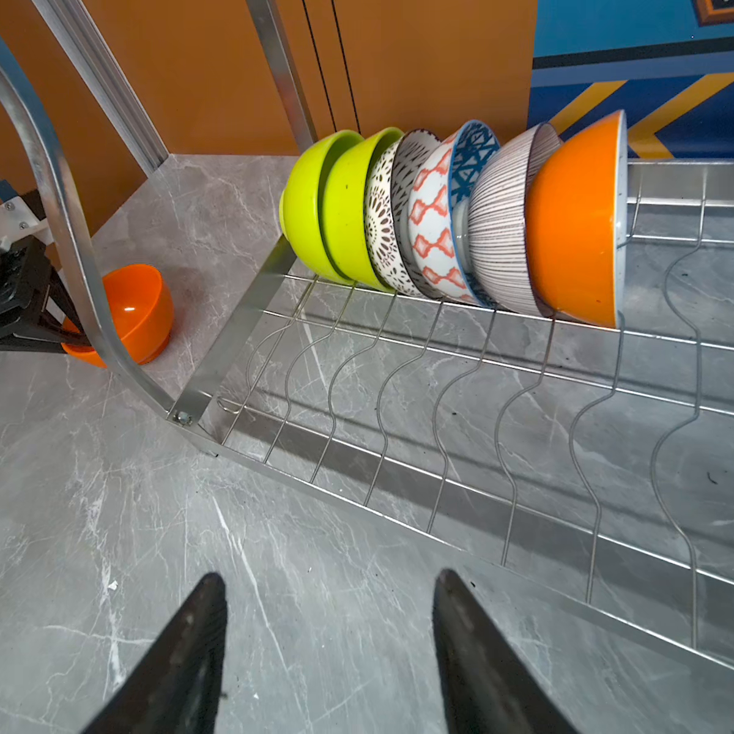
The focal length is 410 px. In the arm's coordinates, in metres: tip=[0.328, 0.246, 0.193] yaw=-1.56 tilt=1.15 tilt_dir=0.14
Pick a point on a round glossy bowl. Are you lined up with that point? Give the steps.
Round glossy bowl: at (344, 218)
Spot straight below the gripper: (422, 661)
Offset right in the image: about -0.011 m
Offset up in the image: about 0.228 m
Image right, in the arm's axes = (cos(yaw), sin(yaw)) = (cos(-1.56), sin(-1.56)) = (0.011, -1.000)
Image up, in the arm's axes = (-sin(yaw), cos(yaw)) = (1.000, 0.011)
Move = offset right * image right + offset up * image up = -0.011 * (0.011, -1.000) + 0.228 * (1.000, 0.011) = (0.228, 0.014) m
Goal = tip + move = (0.328, 0.246) + (0.228, 0.014) = (0.556, 0.260) m
Distance to move = sqrt(0.228^2 + 0.014^2) = 0.228 m
Lined up (within 0.02 m)? 0.228 >= 0.02, so no
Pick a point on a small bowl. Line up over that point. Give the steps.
Small bowl: at (498, 194)
Spot straight below the gripper: (422, 661)
Offset right in the image: about 0.084 m
Offset up in the image: about 0.197 m
Image right, in the arm's axes = (cos(yaw), sin(yaw)) = (cos(-1.56), sin(-1.56)) = (0.011, -1.000)
Image up, in the arm's axes = (-sin(yaw), cos(yaw)) = (1.000, 0.011)
Move = offset right * image right + offset up * image up = 0.084 * (0.011, -1.000) + 0.197 * (1.000, 0.011) = (0.198, -0.082) m
Goal = tip + move = (0.328, 0.246) + (0.198, -0.082) = (0.526, 0.164) m
Distance to move = sqrt(0.198^2 + (-0.082)^2) = 0.214 m
Lined up before the move (within 0.02 m)? 0.214 >= 0.02, so no
